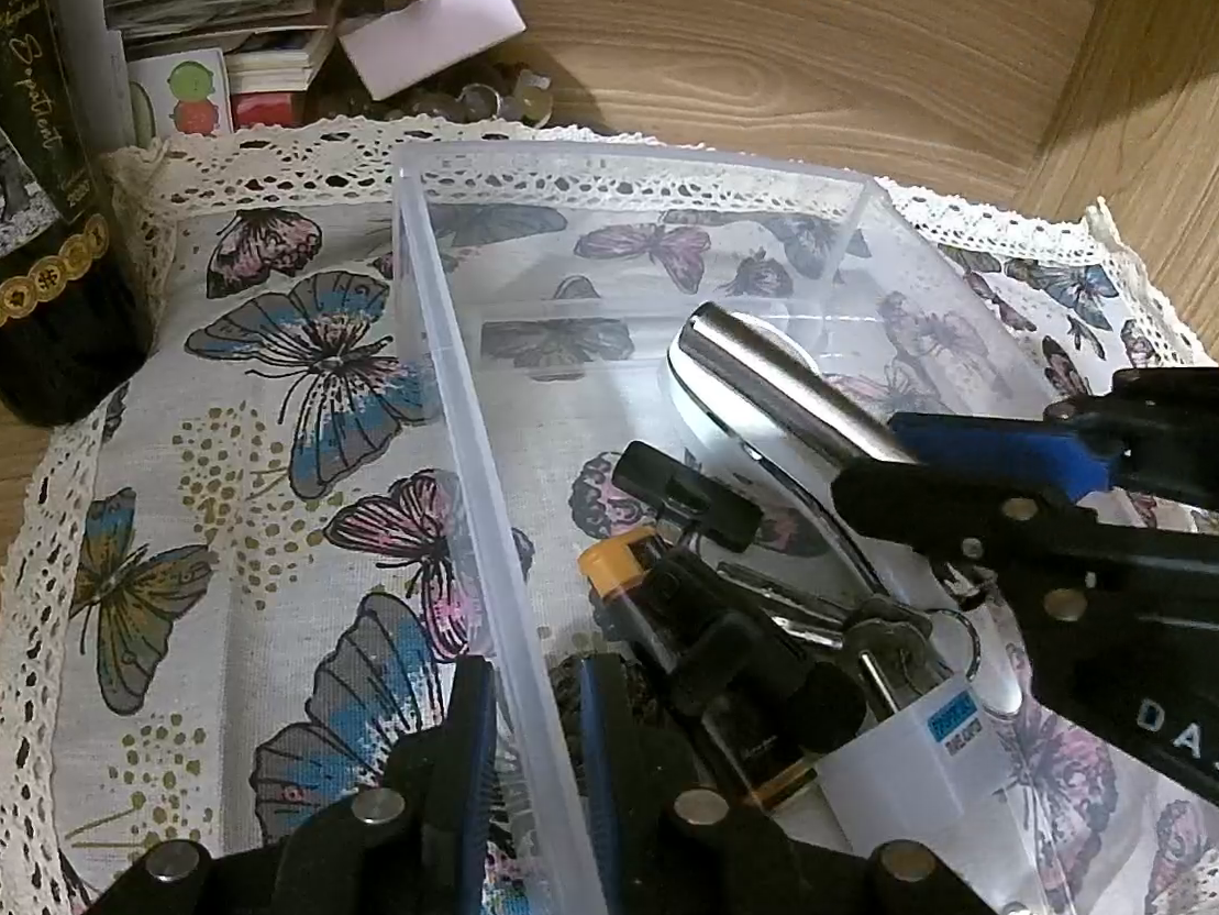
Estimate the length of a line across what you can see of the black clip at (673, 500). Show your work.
Real size ≈ 4.4 cm
Edges: (614, 468), (751, 544)
Apparent size = √((751 − 614)² + (544 − 468)²) = 157 px
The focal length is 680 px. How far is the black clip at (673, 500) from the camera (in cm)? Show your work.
Depth = focal length × real size / apparent size = 680 × 4.4 / 157 = 19.1 cm
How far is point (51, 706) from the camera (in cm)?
13.4
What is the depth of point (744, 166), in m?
0.178
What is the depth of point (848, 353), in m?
0.234
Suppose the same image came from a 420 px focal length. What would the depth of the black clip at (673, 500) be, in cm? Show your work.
Depth = focal length × real size / apparent size = 420 × 4.4 / 157 = 11.8 cm
